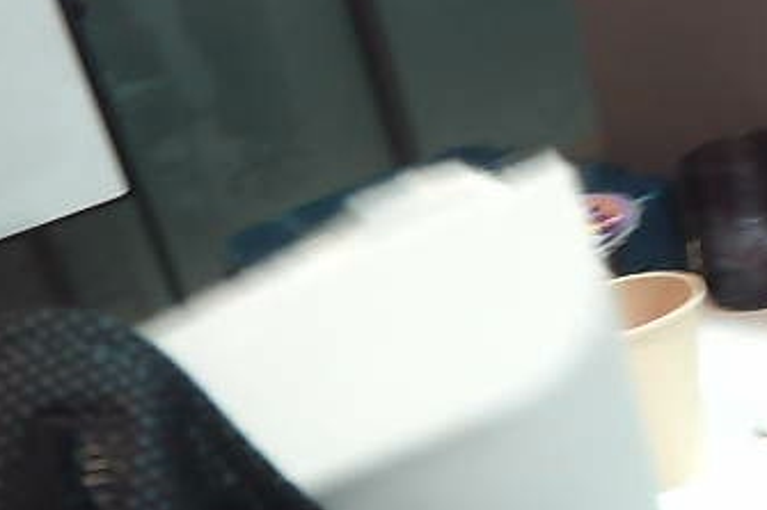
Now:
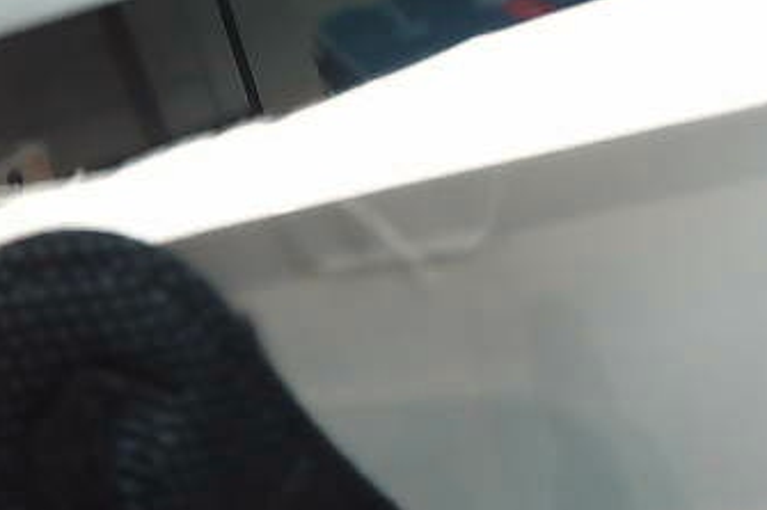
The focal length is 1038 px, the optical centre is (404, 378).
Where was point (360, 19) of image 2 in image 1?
[265, 231]
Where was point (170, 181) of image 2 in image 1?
moved
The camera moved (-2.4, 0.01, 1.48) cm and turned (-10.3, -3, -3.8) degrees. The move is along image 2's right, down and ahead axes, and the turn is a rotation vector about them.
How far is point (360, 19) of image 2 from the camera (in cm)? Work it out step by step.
Match in image 1: (265, 231)
Lens distortion: small
Corrected for the turn = (265, 231) rotated by (10.3, 3, 3.8) degrees = (332, 27)
Disparity in x = 332 − 360 = -28 px
Pixels from centre = 332 − 404 = -72 px
Depth = (focal length × move right − pixels from centre × move ahead) ÷ disparity = (1038 × (-2.4) − (-72) × 1.48) ÷ (-28) = (-2491.2 − (-106.56)) ÷ (-28) = -2384.64 ÷ (-28) = 85.2 cm
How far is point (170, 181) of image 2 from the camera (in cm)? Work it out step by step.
Match in image 1: it moved, so can't triangulate
Estimated depth ≈ 11.3 cm
